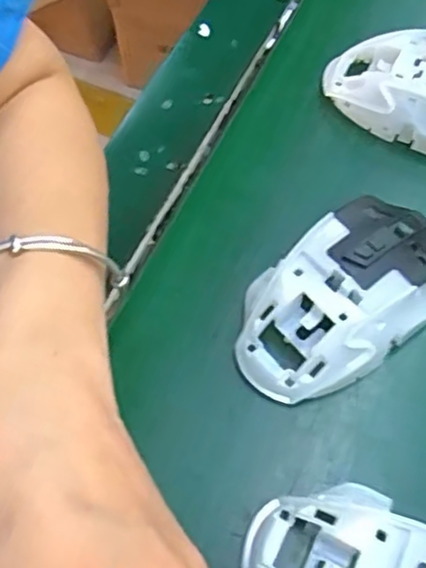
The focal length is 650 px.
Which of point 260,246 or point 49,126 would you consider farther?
point 260,246

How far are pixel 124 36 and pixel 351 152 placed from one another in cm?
93.5

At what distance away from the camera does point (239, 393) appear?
0.31 m

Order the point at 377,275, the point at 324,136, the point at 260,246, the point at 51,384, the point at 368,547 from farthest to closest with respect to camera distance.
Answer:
the point at 324,136 > the point at 260,246 > the point at 377,275 > the point at 368,547 > the point at 51,384

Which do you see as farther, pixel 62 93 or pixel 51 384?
pixel 62 93

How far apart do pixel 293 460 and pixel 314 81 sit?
0.726 feet

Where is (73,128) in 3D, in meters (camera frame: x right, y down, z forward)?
(-0.066, -0.074, 0.306)

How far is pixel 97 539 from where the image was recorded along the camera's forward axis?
0.17 meters

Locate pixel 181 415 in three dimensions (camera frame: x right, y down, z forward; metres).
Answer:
(-0.014, 0.059, 0.309)

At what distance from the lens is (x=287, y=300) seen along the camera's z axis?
29.7cm

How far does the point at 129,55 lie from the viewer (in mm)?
1198

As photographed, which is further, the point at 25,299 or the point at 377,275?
the point at 377,275

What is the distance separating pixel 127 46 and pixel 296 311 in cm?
101.7

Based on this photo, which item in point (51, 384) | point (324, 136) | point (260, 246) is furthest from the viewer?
point (324, 136)

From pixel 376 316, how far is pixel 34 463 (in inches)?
6.52

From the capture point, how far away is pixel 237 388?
0.31 metres

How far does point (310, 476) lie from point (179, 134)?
19.5 cm

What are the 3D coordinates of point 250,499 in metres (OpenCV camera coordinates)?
(0.016, 0.089, 0.286)

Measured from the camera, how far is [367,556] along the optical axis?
0.815 ft

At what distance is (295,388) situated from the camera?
0.30m

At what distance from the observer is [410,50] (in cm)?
35.1

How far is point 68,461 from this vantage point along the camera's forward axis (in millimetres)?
179

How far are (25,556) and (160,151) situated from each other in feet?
0.78
